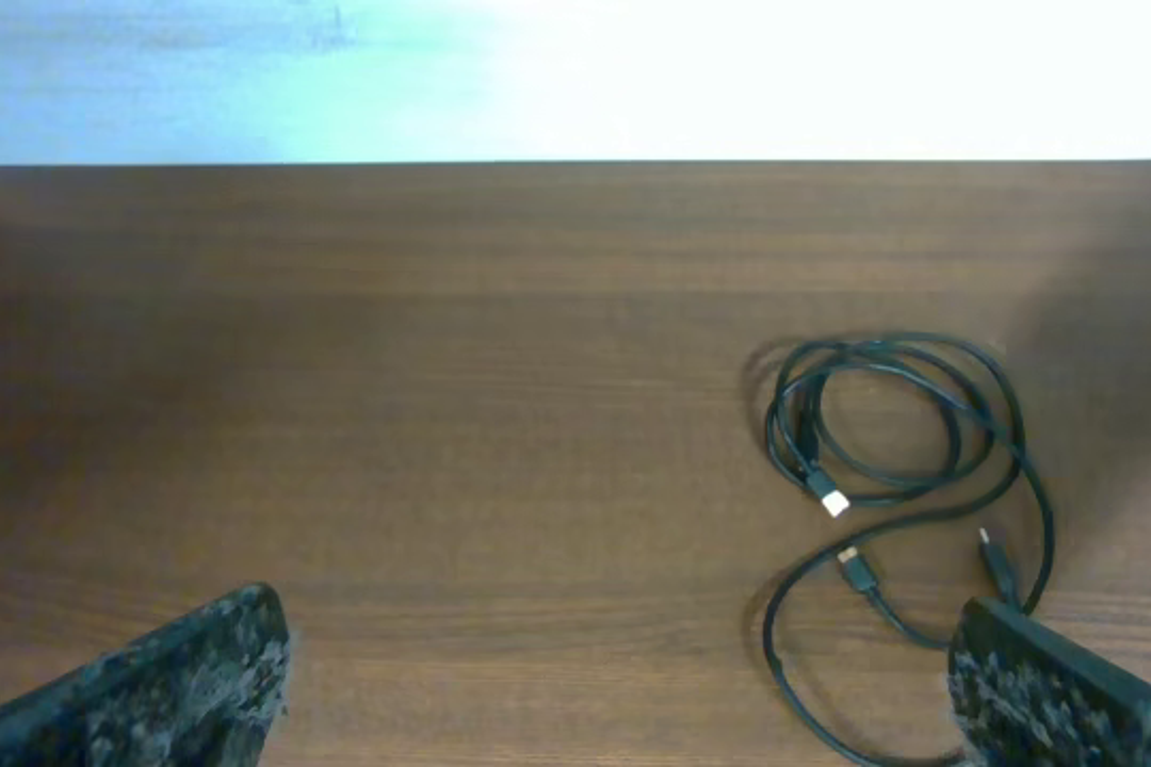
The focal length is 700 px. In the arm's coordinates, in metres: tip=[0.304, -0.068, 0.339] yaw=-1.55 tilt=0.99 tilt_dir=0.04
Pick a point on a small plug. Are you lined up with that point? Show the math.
Small plug: pixel (994, 552)
Where the gripper would land if lowered straight down: (642, 750)
Gap right in the image ≈ 0.227 m
Gap up in the image ≈ 0.114 m
Image right, in the arm's axes = (cos(yaw), sin(yaw)) = (cos(-1.55), sin(-1.55)) = (0.021, -1.000)
Image up, in the arm's axes = (-sin(yaw), cos(yaw)) = (1.000, 0.021)
Move = gap right · image right + gap up · image up = 0.227 · (0.021, -1.000) + 0.114 · (1.000, 0.021) = (0.119, -0.225) m
Target = tip + move = (0.304, -0.068) + (0.119, -0.225) = (0.423, -0.293) m
Distance to move = √(0.119² + (-0.225)²) = 0.255 m
Lined up (within 0.02 m)? 0.255 ≥ 0.02, so no
